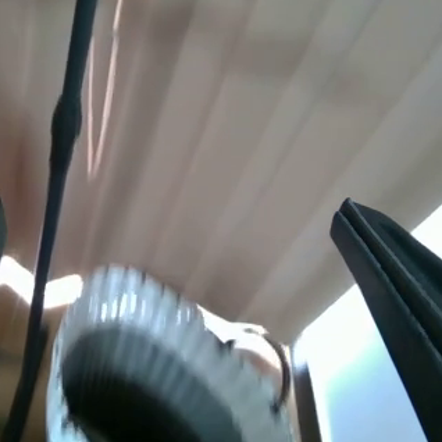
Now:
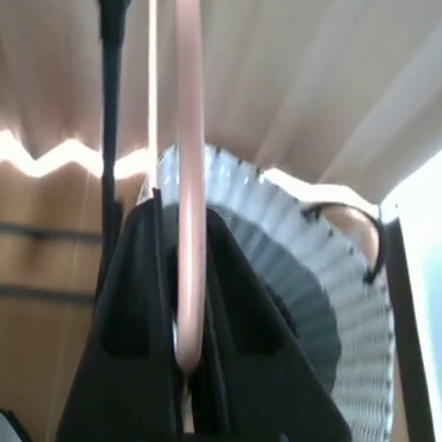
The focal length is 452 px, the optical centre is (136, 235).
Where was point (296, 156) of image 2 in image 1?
[215, 297]
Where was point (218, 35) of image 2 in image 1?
[152, 184]
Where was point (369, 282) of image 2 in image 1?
[275, 411]
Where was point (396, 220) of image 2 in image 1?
[305, 365]
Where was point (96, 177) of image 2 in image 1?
[26, 302]
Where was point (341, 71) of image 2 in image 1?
[253, 226]
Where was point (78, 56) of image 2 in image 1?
[26, 185]
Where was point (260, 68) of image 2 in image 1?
[186, 216]
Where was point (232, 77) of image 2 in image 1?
[162, 220]
